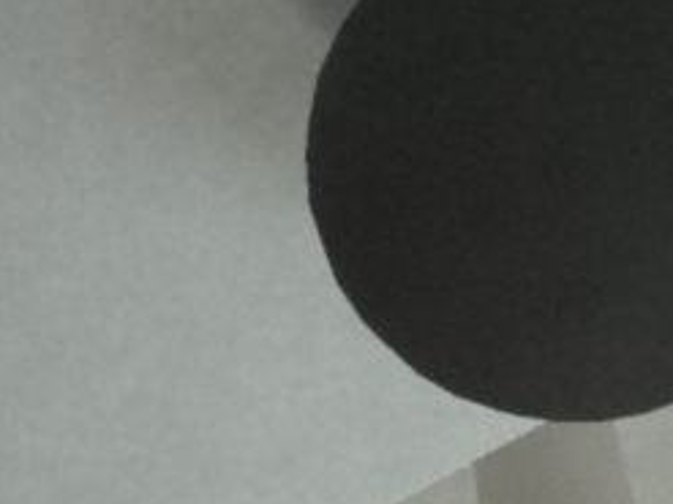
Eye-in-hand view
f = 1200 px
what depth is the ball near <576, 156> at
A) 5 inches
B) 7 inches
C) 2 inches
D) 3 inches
A) 5 inches
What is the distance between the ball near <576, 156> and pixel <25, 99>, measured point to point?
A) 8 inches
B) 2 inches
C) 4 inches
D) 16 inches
C) 4 inches
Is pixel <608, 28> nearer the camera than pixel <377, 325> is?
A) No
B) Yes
B) Yes
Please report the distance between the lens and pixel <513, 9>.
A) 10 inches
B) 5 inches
B) 5 inches
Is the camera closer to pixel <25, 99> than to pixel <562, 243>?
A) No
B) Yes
A) No
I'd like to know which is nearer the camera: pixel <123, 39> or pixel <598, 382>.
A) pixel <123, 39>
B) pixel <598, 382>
B) pixel <598, 382>
